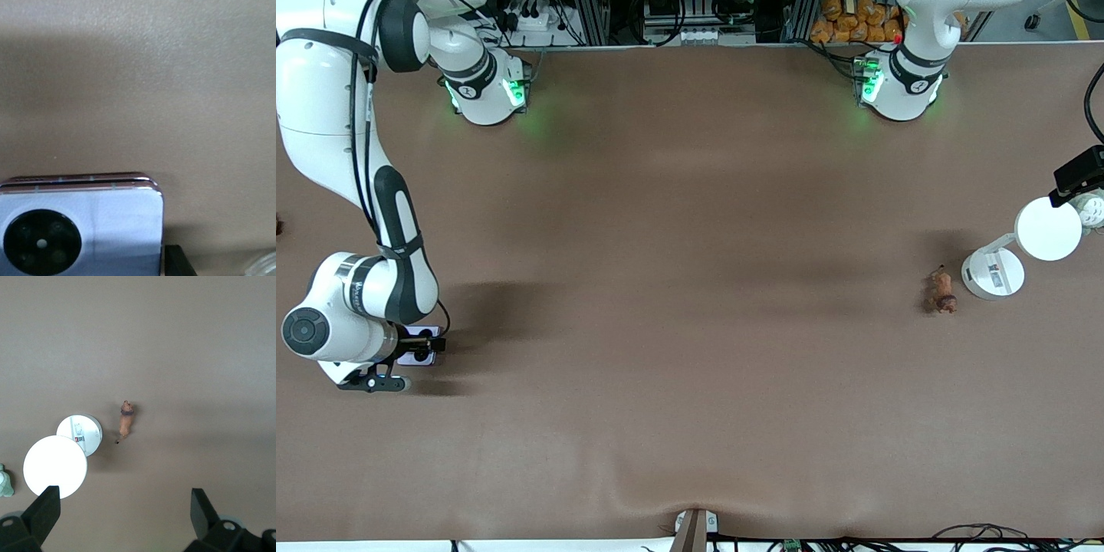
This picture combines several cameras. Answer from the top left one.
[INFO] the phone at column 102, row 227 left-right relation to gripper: right
